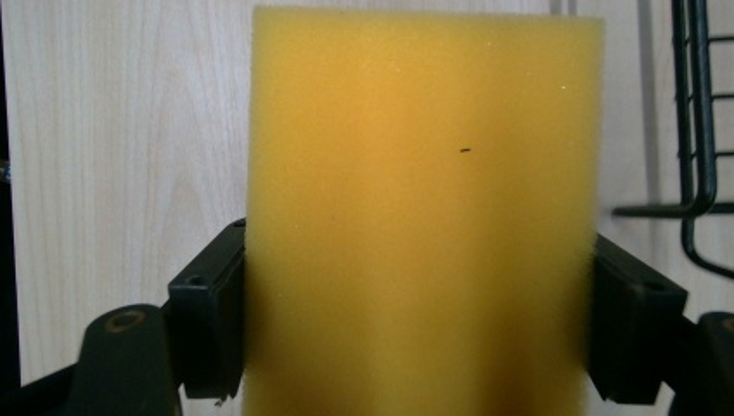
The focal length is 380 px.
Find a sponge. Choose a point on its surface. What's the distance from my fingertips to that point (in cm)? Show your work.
Where the fingertips would meet: pixel (395, 236), depth ≈ 11.2 cm
Sponge: pixel (424, 215), depth ≈ 7.4 cm
Forward = object depth − fingertip depth = 7.4 − 11.2 = -3.8 cm
Right of the fingertips ≈ 0.3 cm
Down from the fingertips ≈ -0.7 cm
Total distance = √(forward² + right² + down²) = √((-3.8)² + 0.3² + (-0.7)²) = 3.9 cm
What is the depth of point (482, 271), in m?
0.07
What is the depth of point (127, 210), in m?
0.15
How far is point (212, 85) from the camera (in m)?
0.15
